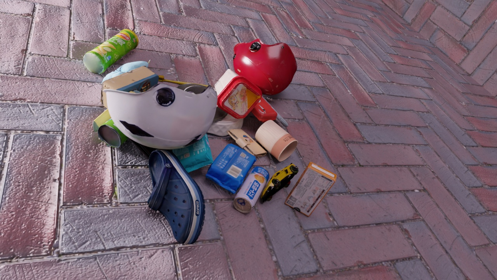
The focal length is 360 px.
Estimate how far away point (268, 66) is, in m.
1.194
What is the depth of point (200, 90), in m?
1.062
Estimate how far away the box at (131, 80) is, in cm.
101.7
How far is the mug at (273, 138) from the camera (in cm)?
109.1
